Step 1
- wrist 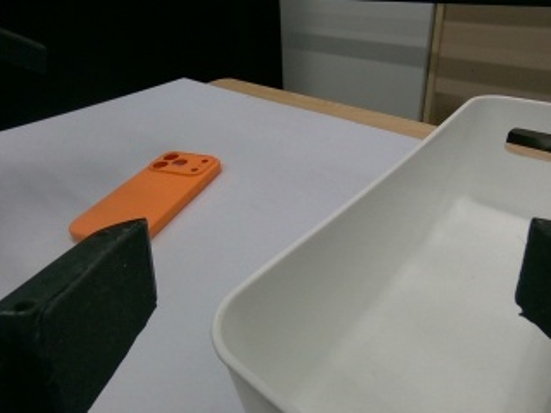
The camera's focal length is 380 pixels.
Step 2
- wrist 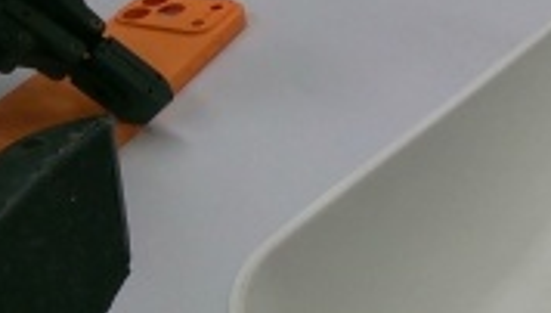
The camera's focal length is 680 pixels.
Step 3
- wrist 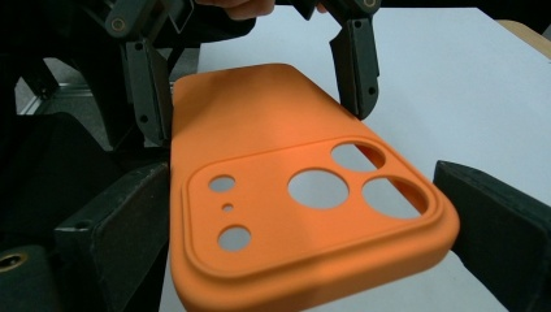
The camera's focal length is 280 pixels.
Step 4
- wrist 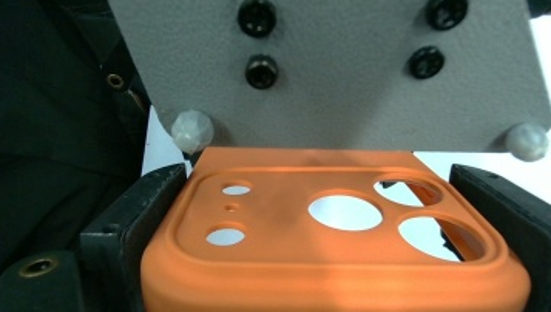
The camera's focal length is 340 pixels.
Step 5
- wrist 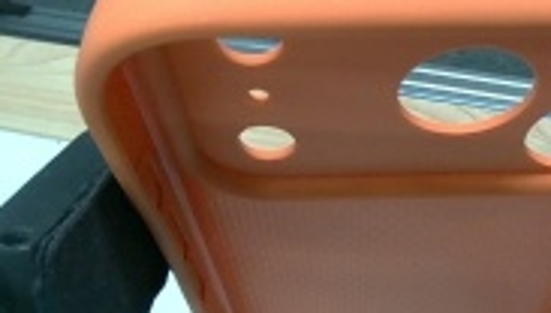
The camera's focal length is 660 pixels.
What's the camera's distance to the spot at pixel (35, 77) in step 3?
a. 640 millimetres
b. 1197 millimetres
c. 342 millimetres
b.
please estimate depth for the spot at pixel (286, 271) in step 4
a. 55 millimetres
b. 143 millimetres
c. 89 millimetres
a.
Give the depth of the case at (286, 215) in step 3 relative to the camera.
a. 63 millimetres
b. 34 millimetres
a.
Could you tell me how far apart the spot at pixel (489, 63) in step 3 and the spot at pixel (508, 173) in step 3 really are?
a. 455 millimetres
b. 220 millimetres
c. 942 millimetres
b.
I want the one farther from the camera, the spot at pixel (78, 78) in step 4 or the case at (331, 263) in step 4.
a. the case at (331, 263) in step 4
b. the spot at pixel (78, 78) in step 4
b.
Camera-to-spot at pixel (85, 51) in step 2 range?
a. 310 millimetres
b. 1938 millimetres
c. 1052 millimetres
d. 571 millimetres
a.
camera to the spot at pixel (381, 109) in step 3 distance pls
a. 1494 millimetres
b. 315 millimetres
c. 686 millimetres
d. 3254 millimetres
b.
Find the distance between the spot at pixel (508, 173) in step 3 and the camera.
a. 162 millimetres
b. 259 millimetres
b.
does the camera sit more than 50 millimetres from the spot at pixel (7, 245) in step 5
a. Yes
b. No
a.
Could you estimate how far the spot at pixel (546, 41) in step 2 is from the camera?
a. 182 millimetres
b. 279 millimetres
a.
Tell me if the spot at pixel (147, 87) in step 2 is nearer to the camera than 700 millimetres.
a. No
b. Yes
b.
